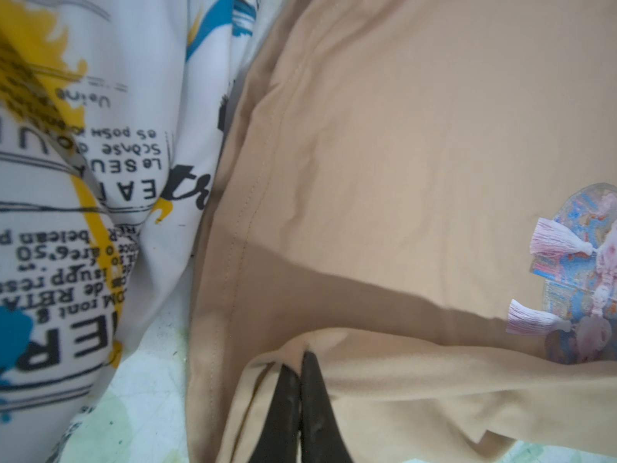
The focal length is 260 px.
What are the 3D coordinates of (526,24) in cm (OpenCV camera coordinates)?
(14.1, -12.5, 16.8)

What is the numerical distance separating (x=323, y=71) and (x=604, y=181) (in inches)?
9.67

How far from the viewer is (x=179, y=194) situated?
0.318 ft

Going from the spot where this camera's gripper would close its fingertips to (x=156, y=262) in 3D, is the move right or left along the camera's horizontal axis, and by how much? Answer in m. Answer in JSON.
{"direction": "left", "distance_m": 0.055}

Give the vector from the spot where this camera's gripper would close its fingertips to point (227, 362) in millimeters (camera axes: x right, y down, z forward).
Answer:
(-36, 11, 30)

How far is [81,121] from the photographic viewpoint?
0.235 feet

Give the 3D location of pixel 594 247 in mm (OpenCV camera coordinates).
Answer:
(228, 12, 215)

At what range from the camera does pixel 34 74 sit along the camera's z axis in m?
0.066

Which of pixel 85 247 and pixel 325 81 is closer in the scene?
pixel 85 247

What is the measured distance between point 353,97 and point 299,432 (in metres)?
0.133

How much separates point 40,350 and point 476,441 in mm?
230

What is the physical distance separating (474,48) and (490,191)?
8.2 centimetres

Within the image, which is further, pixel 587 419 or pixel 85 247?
pixel 587 419

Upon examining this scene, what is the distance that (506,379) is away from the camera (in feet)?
0.507

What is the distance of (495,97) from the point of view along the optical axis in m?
0.165

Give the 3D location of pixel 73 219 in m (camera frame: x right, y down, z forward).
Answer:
(-0.068, -0.003, 0.073)

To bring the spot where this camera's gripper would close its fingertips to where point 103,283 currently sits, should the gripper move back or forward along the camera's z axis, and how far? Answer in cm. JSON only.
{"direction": "back", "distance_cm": 1.7}

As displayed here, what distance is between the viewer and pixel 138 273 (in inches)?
3.77

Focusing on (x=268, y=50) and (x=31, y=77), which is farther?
(x=268, y=50)

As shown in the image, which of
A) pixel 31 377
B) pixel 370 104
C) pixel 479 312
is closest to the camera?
pixel 31 377

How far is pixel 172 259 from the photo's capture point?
0.101 metres

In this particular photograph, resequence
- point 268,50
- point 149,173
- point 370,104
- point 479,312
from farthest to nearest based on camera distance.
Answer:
1. point 479,312
2. point 370,104
3. point 268,50
4. point 149,173

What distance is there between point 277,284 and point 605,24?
0.962ft

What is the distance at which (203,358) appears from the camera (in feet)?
0.396

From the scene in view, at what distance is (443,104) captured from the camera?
15.3cm

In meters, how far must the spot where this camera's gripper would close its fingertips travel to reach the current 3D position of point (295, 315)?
0.041

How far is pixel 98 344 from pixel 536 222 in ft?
0.836
